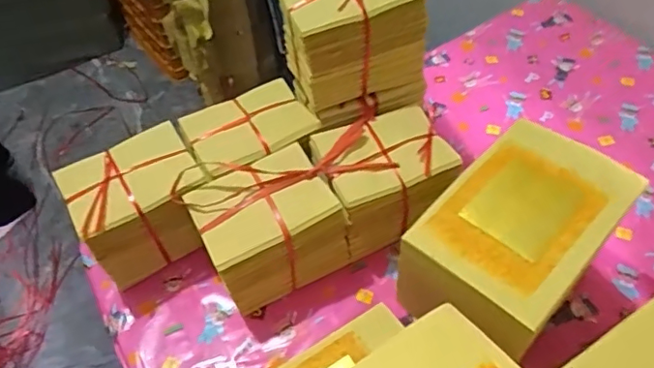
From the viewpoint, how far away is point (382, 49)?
69.1 centimetres

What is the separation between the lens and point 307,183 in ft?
2.219

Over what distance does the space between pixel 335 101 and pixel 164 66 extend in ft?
4.985

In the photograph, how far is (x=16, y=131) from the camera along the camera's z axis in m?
2.033

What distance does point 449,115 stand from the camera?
2.981 feet

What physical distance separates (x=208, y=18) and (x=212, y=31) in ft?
0.131

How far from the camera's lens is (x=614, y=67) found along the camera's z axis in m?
0.929

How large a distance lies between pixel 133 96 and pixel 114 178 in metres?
1.409

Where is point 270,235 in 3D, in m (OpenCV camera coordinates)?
(-0.065, 0.060, 0.632)

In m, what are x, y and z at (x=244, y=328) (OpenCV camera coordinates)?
(-0.107, 0.186, 0.707)

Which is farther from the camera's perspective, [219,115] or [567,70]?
[567,70]

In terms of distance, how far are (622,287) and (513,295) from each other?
27.0cm

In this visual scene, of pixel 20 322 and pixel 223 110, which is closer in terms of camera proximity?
pixel 223 110

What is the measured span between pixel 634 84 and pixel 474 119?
0.272 m

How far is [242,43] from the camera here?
162.6 centimetres

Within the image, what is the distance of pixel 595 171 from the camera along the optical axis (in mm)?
603

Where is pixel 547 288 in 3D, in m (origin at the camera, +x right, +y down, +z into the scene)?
(0.215, 0.101, 0.535)

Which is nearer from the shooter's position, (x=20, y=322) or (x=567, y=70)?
(x=567, y=70)

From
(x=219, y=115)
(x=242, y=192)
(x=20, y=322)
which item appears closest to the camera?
(x=242, y=192)

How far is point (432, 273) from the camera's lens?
0.571 metres

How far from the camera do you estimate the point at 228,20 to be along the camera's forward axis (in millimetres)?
1548

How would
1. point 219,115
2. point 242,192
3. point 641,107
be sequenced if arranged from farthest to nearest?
point 641,107
point 219,115
point 242,192

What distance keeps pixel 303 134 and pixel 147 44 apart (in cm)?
159.3
